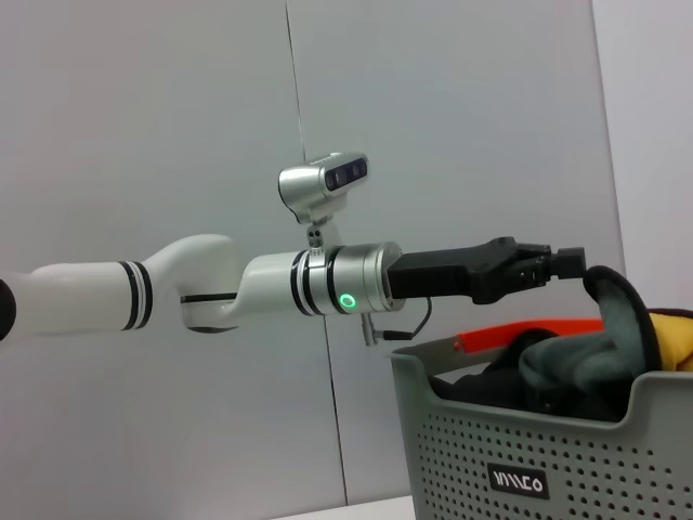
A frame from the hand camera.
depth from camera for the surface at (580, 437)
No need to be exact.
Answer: 47 cm.
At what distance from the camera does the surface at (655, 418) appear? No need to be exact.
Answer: 43 cm.
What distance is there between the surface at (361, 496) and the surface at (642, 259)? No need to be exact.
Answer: 48 cm.
